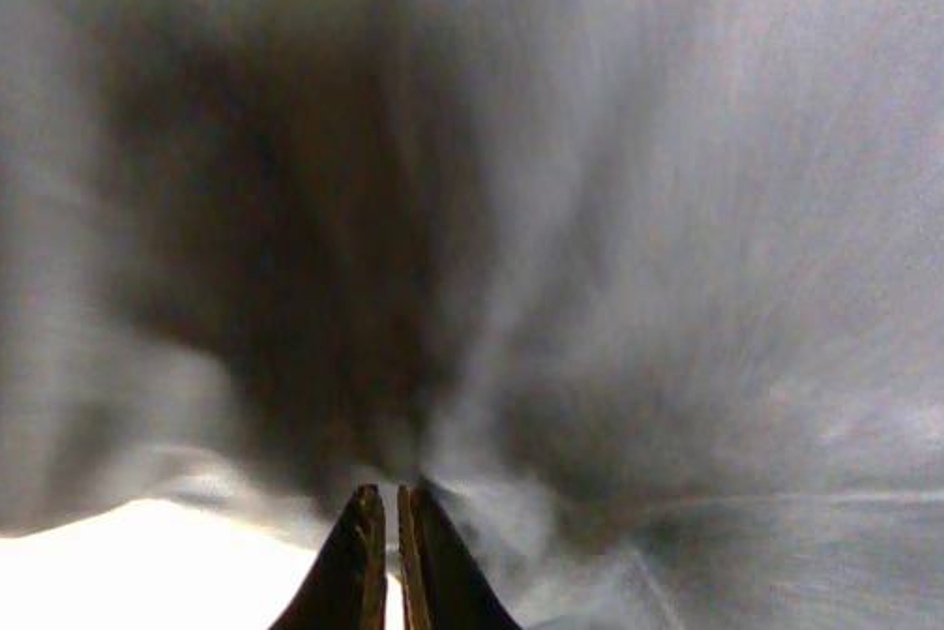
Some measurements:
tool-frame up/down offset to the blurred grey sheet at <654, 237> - 4 cm up.
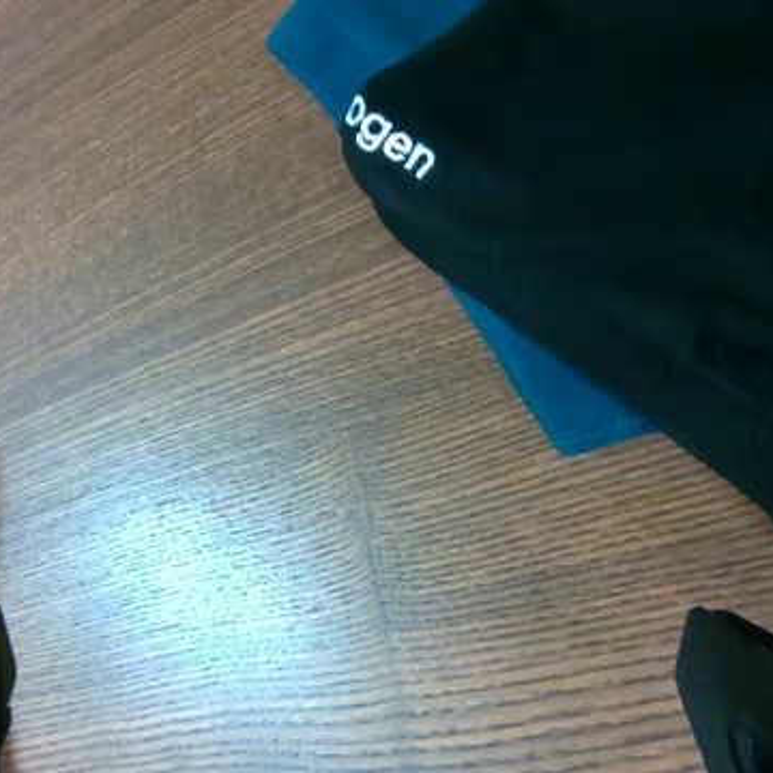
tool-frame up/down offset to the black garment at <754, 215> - 4 cm up.
